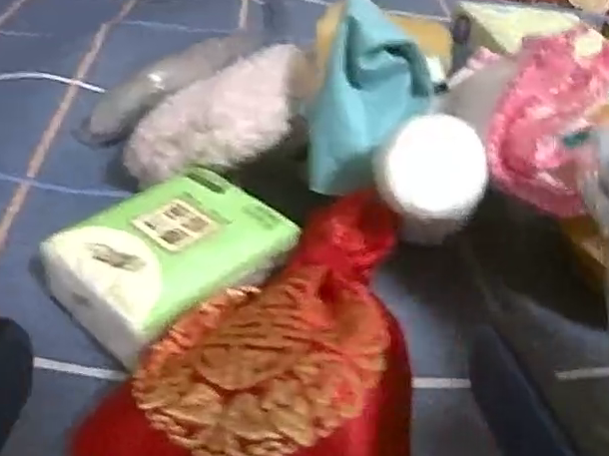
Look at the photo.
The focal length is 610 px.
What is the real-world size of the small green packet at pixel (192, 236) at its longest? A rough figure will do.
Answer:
69 mm.
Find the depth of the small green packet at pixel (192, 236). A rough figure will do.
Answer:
183 mm.
